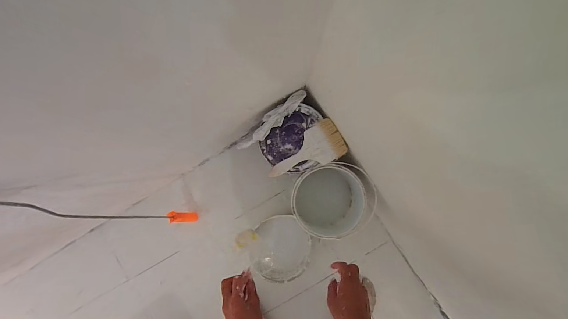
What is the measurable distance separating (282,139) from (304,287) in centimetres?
49.9

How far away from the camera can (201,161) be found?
84.8cm

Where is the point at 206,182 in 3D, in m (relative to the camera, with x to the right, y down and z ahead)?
(-0.248, 0.073, 0.843)

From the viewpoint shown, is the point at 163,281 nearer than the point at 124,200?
No

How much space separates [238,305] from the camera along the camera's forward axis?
0.486 meters

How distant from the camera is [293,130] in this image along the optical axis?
67.2 cm

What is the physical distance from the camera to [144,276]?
861 mm

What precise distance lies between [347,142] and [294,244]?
390 millimetres

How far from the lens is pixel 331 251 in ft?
2.810

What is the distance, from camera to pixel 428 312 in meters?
0.838

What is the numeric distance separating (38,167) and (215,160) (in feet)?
1.361

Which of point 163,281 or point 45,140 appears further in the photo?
point 163,281

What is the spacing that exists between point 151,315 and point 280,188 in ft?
1.924

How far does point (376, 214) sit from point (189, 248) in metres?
0.607

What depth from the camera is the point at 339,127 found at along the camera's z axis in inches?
25.37

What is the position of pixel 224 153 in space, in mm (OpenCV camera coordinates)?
(-189, -21, 845)

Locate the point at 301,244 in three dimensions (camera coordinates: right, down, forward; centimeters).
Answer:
(5.5, 27.2, 84.9)

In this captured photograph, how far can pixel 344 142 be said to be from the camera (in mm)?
650

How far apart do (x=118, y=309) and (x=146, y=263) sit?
7.55 inches

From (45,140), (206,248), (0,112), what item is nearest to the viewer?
(0,112)

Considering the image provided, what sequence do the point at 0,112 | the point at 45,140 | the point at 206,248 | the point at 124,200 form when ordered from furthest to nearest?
the point at 206,248 > the point at 124,200 > the point at 45,140 > the point at 0,112

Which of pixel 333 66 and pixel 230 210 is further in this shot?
pixel 230 210

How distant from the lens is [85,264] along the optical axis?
88.3 centimetres
